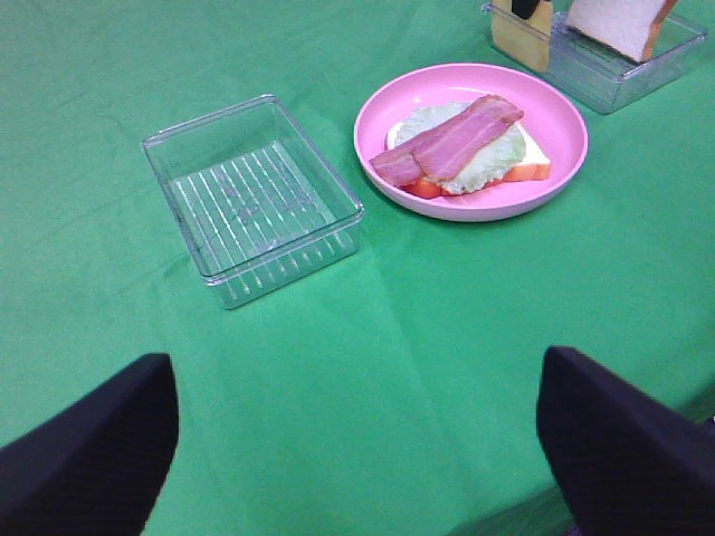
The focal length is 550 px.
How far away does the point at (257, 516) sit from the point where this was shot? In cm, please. 33.6 cm
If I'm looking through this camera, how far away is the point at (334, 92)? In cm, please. 61.7 cm
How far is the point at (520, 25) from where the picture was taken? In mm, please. 596 mm
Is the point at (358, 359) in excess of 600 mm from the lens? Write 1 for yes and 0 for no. 0
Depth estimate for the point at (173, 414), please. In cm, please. 11.9 cm
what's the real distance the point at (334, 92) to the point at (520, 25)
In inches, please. 8.3 in
